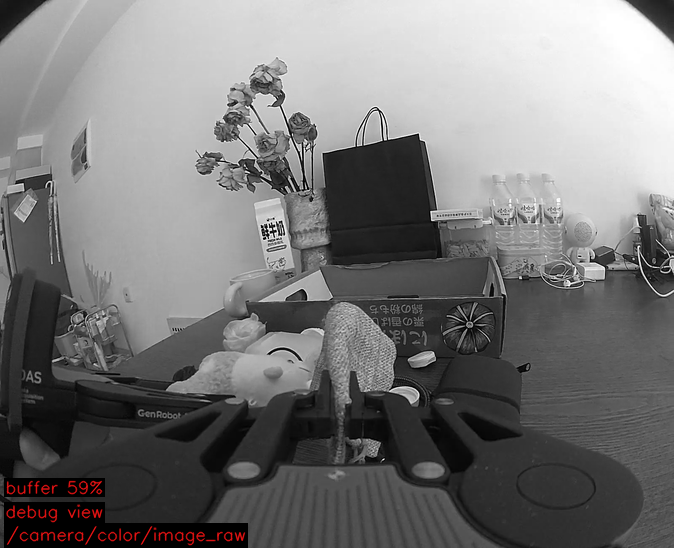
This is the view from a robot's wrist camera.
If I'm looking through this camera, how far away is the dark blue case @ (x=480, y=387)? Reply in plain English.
In this image, the depth of the dark blue case @ (x=480, y=387) is roughly 8.3 inches.
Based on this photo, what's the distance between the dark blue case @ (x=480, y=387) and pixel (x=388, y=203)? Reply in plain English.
As the crow flies, the dark blue case @ (x=480, y=387) to pixel (x=388, y=203) is 21.6 inches.
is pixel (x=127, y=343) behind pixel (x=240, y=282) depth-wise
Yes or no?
yes
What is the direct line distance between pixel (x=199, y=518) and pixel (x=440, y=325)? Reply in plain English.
Between pixel (x=199, y=518) and pixel (x=440, y=325), the distance is 12.2 inches.
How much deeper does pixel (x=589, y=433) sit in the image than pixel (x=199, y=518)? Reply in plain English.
Pixel (x=589, y=433) is more remote from the camera than pixel (x=199, y=518) by 5.0 inches.
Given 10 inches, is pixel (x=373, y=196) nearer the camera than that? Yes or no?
no
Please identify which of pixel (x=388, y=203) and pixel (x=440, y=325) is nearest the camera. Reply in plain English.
Of pixel (x=388, y=203) and pixel (x=440, y=325), the lower depth value goes to pixel (x=440, y=325).
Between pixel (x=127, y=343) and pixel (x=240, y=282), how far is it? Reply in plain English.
Going straight from pixel (x=240, y=282) to pixel (x=127, y=343) covers 60.9 inches.
